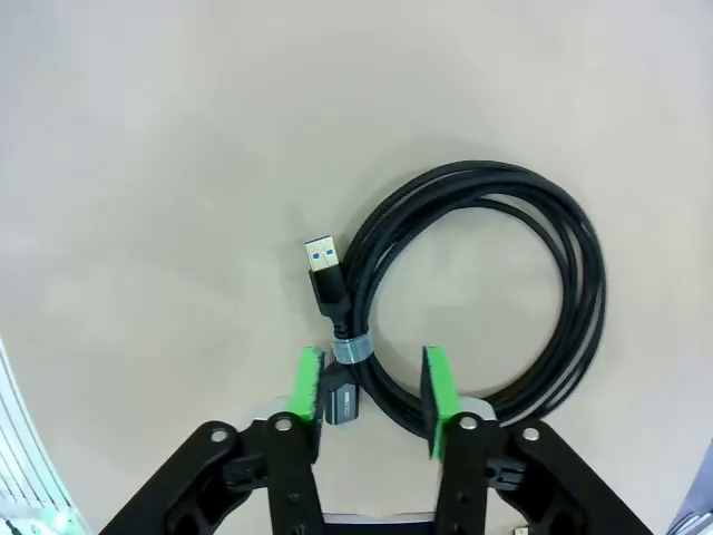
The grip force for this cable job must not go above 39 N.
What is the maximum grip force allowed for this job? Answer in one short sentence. The maximum grip force is 39 N.
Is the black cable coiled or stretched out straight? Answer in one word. Coiled
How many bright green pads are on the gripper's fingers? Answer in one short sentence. There are two bright green pads.
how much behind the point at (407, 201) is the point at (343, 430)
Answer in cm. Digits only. 3.6
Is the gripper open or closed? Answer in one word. Open
